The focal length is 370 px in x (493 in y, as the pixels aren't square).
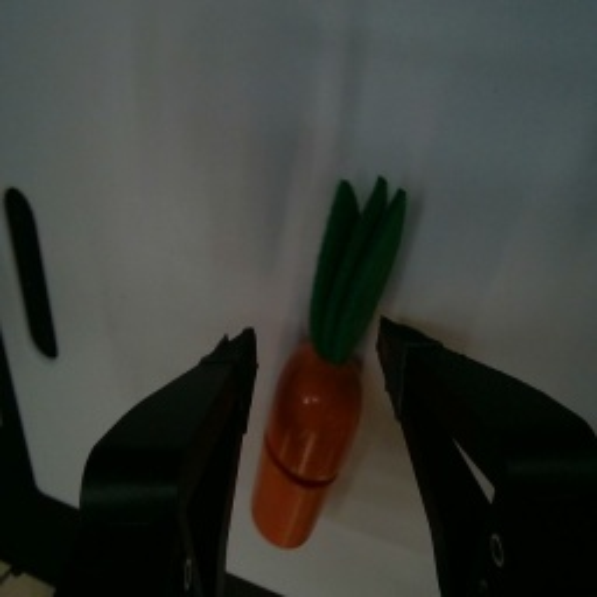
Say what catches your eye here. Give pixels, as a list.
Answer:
- large flat white cutting board (164, 117)

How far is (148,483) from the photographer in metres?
0.070

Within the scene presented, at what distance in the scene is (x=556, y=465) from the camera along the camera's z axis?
0.232ft

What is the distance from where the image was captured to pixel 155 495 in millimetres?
70

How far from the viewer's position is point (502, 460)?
7.2 cm

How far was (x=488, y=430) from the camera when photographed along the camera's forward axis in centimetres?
7.6
